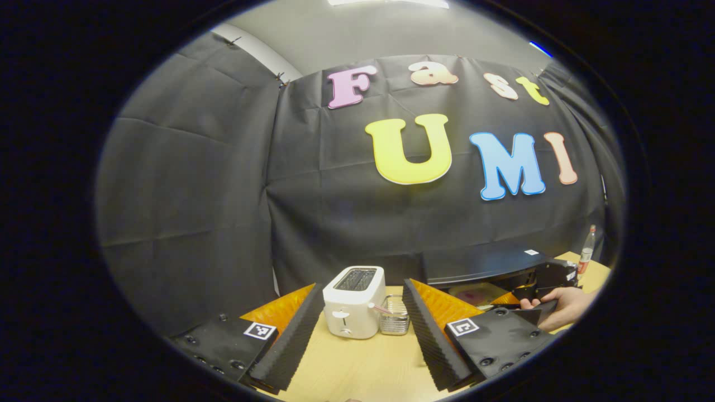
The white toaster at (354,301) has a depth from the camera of 0.327 metres.
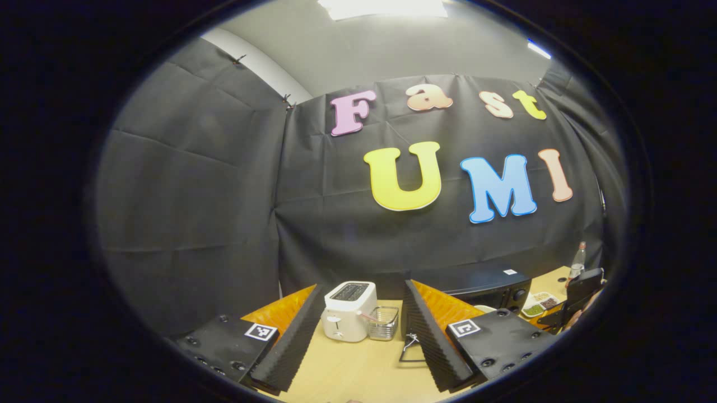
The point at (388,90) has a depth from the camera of 0.905 metres.
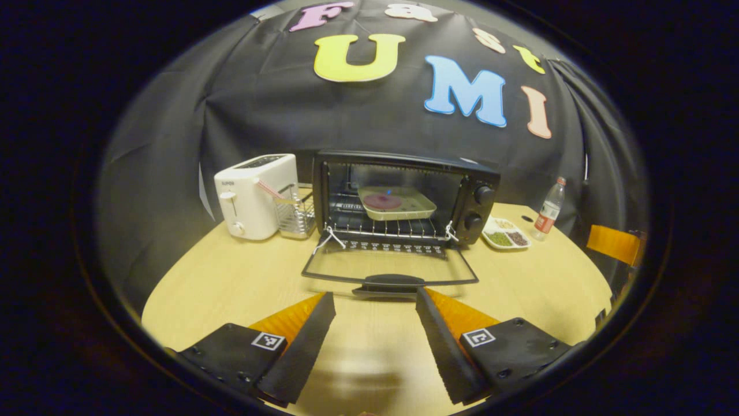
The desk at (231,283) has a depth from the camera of 0.242 metres.
